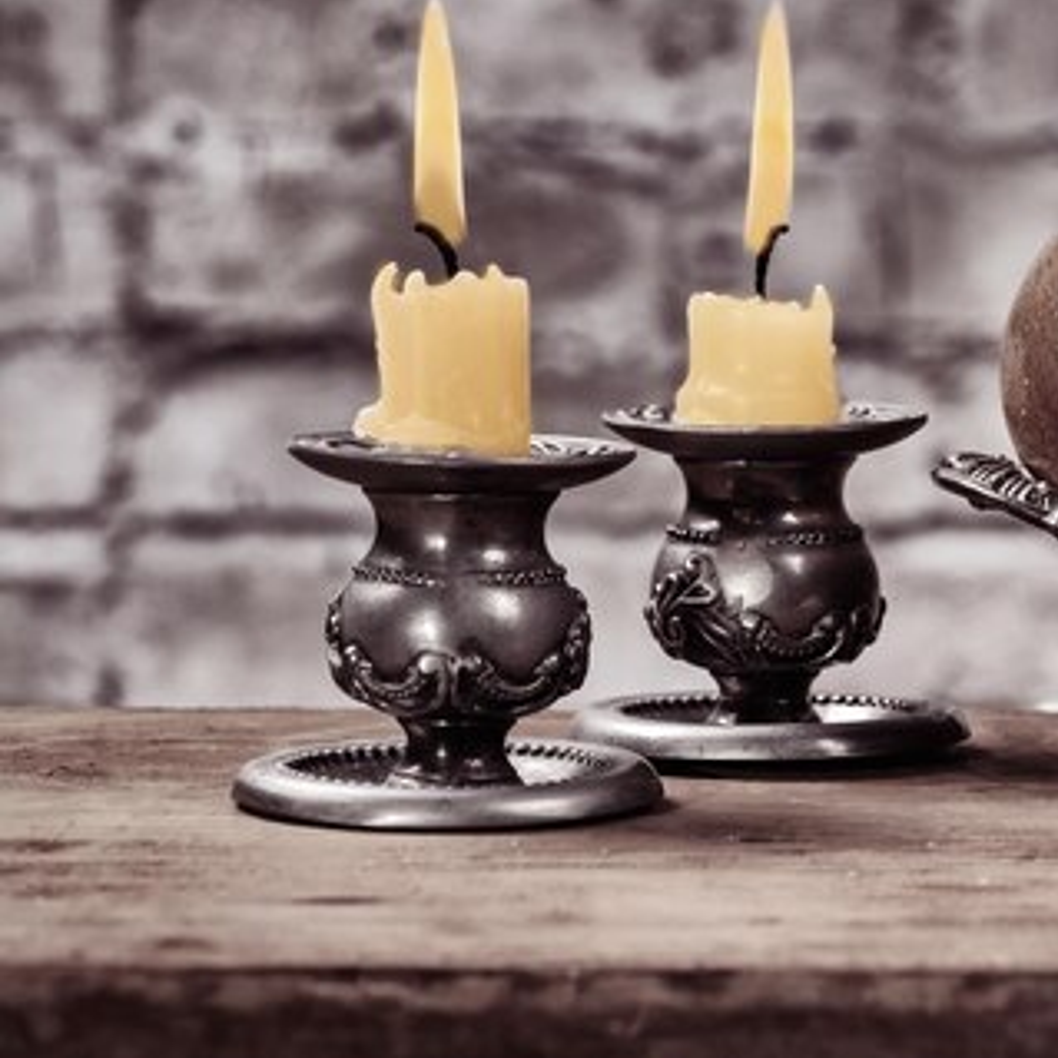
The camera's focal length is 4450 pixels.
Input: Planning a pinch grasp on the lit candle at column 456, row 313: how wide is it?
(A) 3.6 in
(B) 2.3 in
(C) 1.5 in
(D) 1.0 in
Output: D
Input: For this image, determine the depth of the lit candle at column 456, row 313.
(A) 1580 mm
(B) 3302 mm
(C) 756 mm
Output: C
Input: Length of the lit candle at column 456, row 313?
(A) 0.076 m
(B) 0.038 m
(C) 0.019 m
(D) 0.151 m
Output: A
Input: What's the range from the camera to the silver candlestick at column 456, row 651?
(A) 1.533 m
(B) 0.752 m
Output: B
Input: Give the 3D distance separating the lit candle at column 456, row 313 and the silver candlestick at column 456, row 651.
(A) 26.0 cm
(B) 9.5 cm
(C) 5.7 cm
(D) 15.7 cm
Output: C
